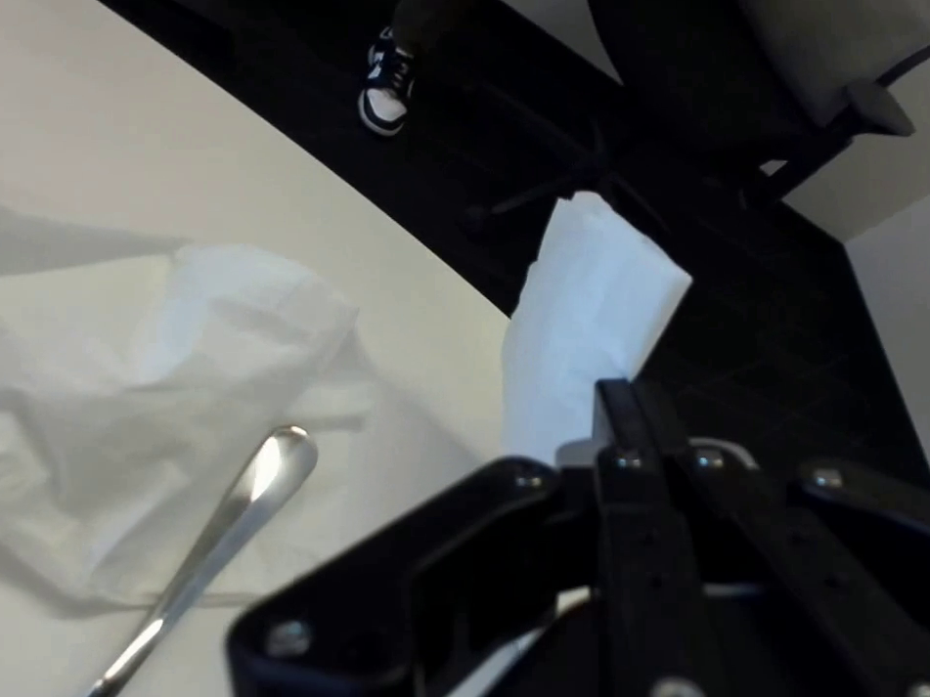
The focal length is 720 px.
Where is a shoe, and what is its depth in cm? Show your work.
Location: (391, 77)
Endpoints: (376, 133), (396, 45)
Span in the image = √((396 - 376)² + (133 - 45)²) = 90 px
Real span ≈ 19.9 cm
Depth = focal length × real span / span in the image = 720 × 19.9 / 90 = 159.2 cm
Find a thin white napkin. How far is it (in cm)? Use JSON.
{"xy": [603, 287], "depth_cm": 17.2}
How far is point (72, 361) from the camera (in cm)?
17.7
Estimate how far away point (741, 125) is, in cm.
132.8
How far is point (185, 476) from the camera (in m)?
0.19
